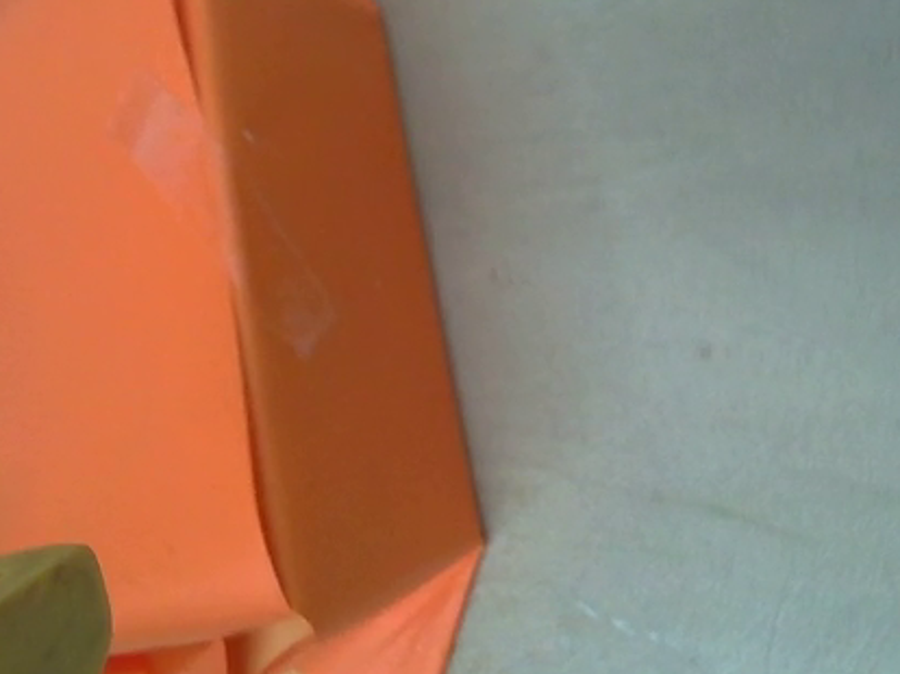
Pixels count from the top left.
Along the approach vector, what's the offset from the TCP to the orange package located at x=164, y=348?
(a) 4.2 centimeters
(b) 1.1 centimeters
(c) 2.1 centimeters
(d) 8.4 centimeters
(d)
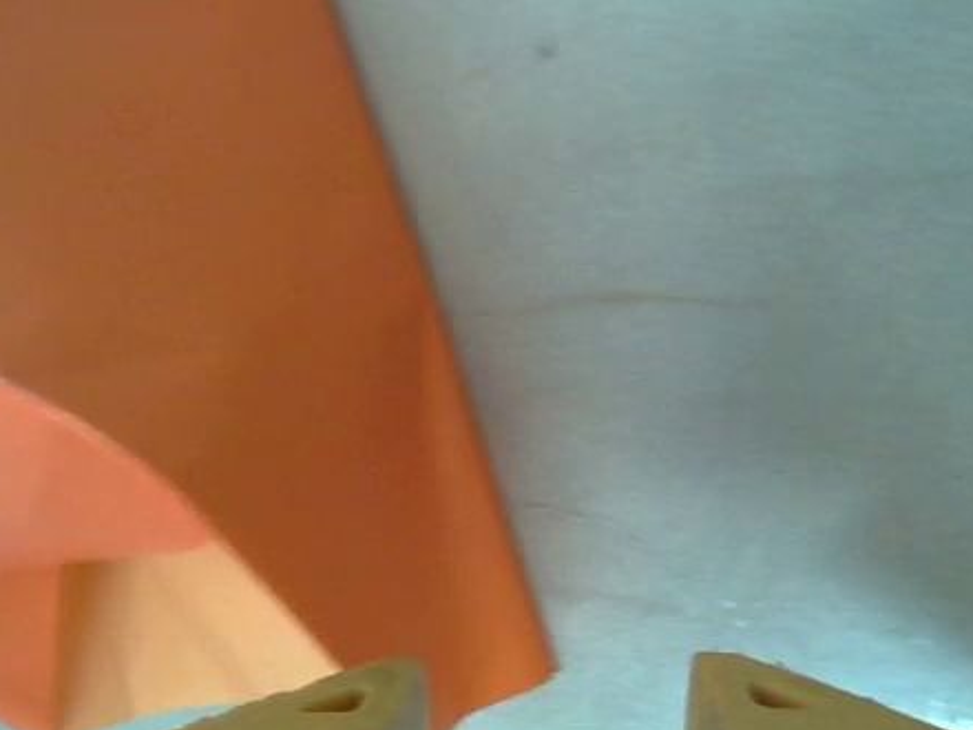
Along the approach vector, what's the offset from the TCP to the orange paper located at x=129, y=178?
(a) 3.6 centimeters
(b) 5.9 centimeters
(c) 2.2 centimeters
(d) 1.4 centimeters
(a)
